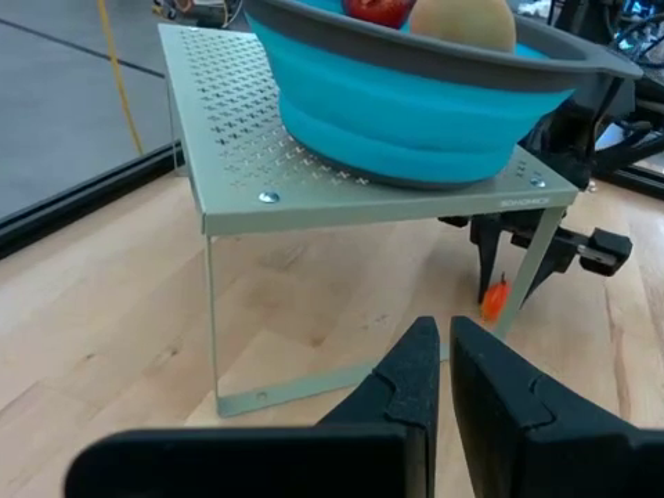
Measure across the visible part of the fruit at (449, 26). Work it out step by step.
True size ≈ 5.2 cm
Opposite edges: (410, 26), (515, 26)
Size in pixels = 515 - 410 = 105 px
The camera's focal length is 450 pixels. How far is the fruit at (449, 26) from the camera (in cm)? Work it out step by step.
Depth = focal length * true size / size in pixels = 450 * 5.2 / 105 = 22.3 cm
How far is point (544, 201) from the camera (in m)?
0.285
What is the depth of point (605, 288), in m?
0.482
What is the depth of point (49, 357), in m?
0.285
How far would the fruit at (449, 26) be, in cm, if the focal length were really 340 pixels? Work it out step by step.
Depth = focal length * true size / size in pixels = 340 * 5.2 / 105 = 16.8 cm
